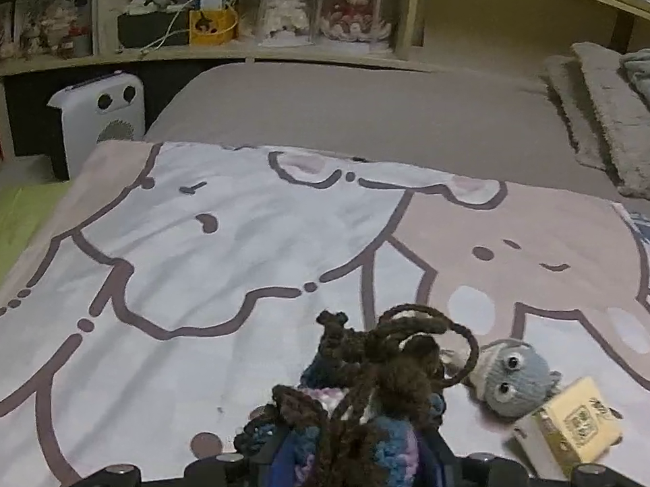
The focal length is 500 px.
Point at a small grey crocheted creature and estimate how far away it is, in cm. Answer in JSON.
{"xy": [514, 377], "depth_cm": 33.0}
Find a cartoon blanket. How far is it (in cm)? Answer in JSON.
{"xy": [197, 246], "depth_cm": 44.7}
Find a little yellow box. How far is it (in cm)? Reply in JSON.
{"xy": [578, 424], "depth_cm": 31.3}
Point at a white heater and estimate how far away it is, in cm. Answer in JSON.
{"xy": [102, 118], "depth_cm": 89.6}
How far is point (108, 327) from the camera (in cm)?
34.9
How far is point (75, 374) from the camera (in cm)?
30.8
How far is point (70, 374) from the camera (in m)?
0.307
